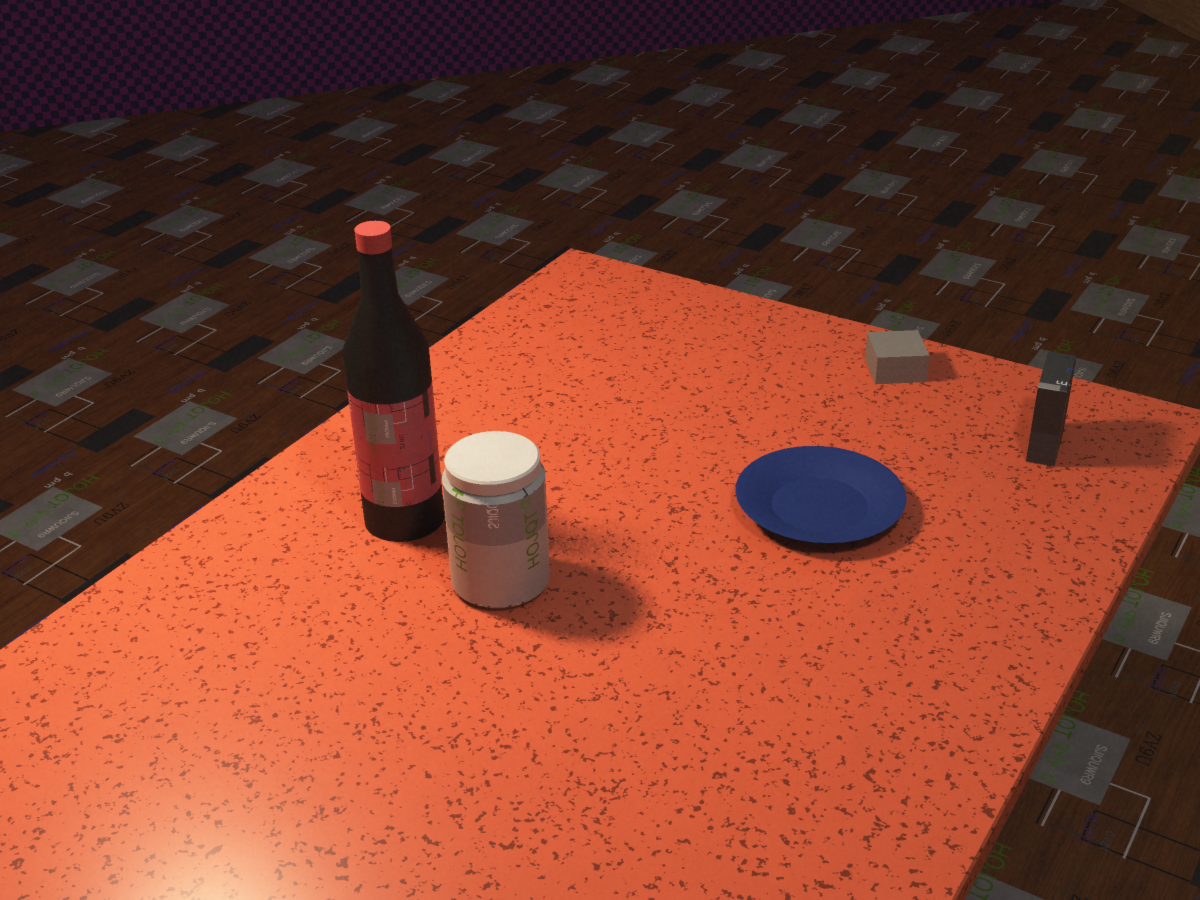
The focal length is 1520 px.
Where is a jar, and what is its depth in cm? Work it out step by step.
Position in the image: (496, 519)
Edges: (489, 431), (505, 607)
Size in the image = sqrt((505 - 489)^2 + (607 - 431)^2) = 177 px
True size ≈ 15.3 cm
Distance from the camera = focal length * true size / size in the image = 1520 * 15.3 / 177 = 131.4 cm
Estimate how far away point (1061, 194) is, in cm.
386.7
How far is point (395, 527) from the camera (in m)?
1.41
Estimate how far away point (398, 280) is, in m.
3.54
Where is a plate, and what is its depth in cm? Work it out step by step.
Position in the image: (820, 494)
Edges: (736, 494), (905, 494)
Size in the image = 905 - 736 = 169 px
True size ≈ 15.9 cm
Distance from the camera = focal length * true size / size in the image = 1520 * 15.9 / 169 = 143.0 cm
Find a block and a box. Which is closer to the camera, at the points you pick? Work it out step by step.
Block: pixel (897, 357), depth ≈ 162.1 cm
Box: pixel (1050, 408), depth ≈ 146.7 cm
Compare the depths: 146.7 < 162.1
Answer: box
